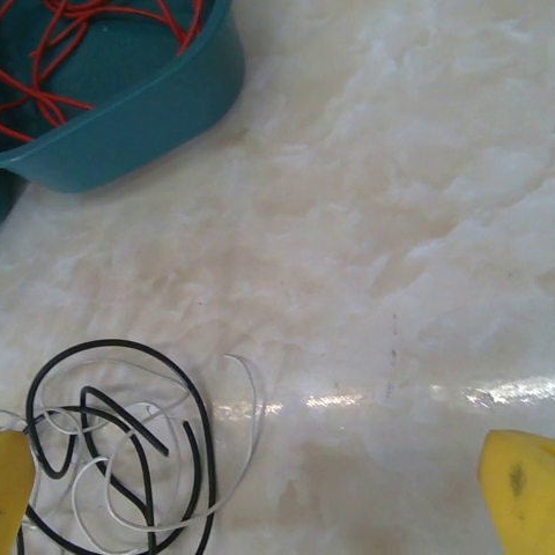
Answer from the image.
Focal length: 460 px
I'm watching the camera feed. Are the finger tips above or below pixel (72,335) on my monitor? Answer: below
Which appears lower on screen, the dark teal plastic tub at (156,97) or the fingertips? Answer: the fingertips
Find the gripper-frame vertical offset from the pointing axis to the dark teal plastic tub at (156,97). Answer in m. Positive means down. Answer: -0.059
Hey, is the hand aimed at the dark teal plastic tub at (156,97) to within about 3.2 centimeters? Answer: no
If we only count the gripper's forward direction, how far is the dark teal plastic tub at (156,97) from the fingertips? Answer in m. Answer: 0.148
